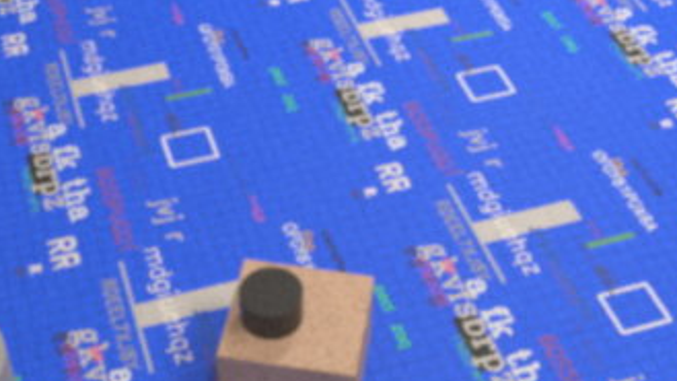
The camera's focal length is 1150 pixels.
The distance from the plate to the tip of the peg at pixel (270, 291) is 1.7 cm.
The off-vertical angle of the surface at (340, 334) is 90°.
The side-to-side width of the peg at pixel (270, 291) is 3.0 cm.
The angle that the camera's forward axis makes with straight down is 45°.
